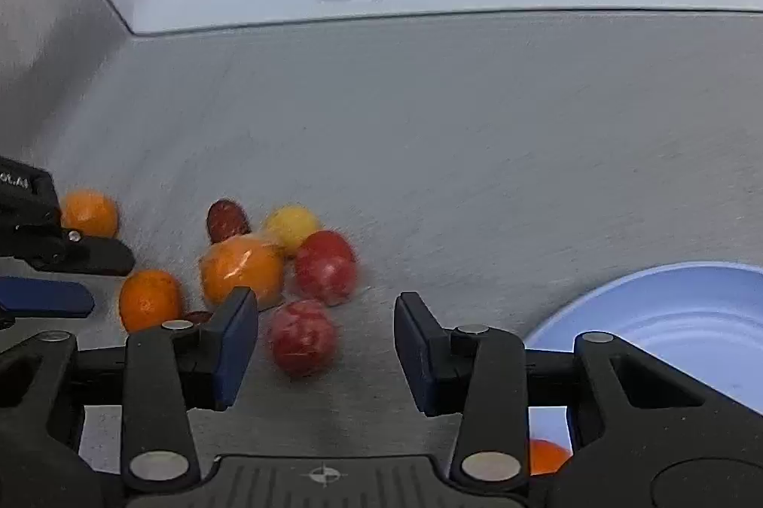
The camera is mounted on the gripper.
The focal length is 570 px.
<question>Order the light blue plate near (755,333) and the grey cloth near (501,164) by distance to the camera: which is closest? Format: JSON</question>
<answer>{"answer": "light blue plate"}</answer>
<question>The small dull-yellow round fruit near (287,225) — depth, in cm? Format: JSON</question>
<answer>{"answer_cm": 27.4}</answer>
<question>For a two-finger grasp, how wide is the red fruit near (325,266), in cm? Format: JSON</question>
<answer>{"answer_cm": 2.8}</answer>
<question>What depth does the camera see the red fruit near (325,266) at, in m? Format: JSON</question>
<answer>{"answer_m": 0.250}</answer>
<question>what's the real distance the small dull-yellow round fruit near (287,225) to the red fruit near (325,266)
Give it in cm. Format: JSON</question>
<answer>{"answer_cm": 3.4}</answer>
